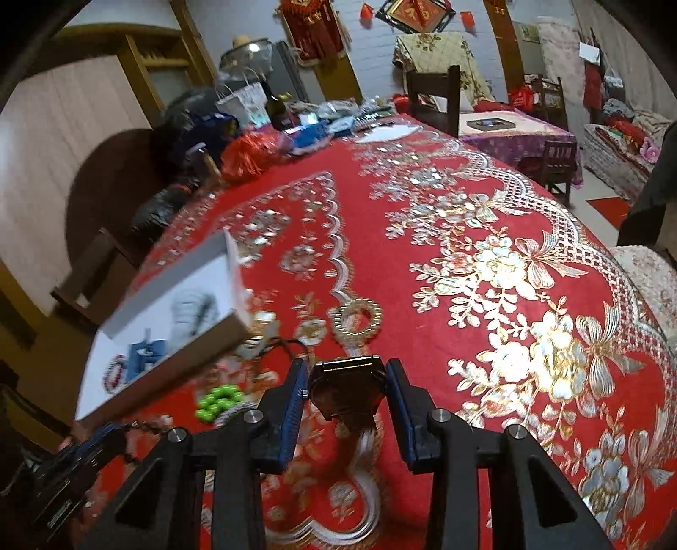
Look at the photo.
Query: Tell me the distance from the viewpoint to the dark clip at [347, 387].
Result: Roughly 109 mm.
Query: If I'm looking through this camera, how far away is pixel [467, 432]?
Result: Roughly 67 mm from the viewpoint.
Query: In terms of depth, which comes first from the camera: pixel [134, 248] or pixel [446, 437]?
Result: Pixel [446, 437] is the nearer one.
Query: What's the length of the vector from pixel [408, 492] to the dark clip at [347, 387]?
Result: About 82 mm.
